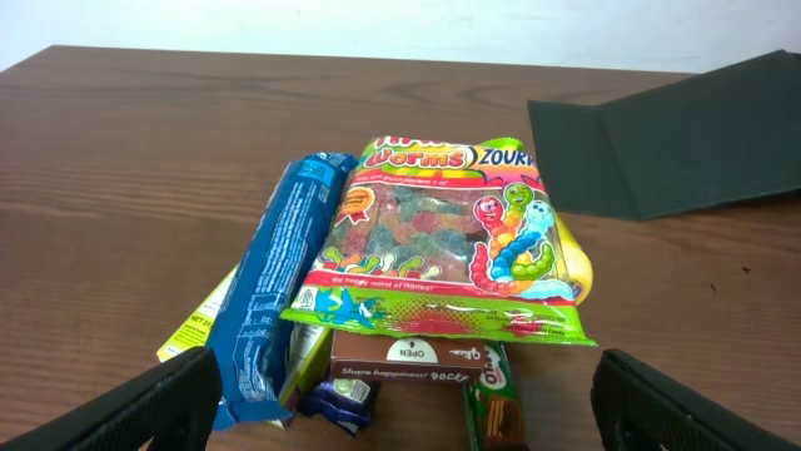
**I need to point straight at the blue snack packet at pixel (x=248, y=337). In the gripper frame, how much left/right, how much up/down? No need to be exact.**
Left by 7 cm and down by 5 cm

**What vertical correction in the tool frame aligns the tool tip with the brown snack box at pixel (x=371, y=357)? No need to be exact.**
Down by 7 cm

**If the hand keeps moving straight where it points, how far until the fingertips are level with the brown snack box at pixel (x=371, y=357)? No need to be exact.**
7 cm

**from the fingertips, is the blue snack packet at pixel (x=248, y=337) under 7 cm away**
Nope

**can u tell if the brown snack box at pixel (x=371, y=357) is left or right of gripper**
Left

